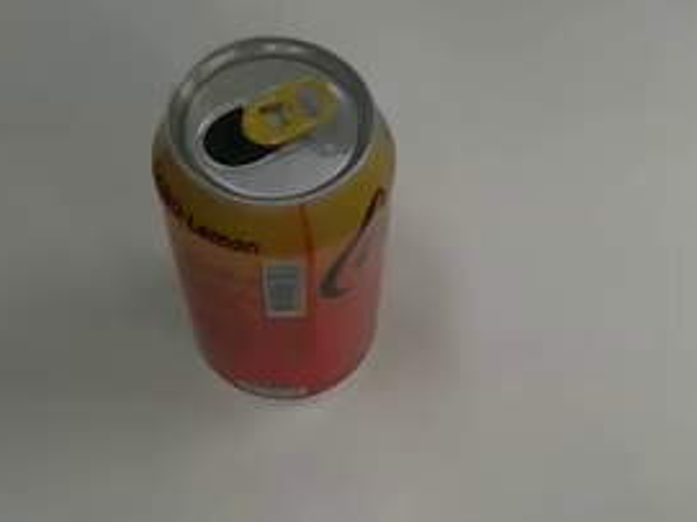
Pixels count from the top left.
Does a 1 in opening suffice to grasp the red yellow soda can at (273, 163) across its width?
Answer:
Nope
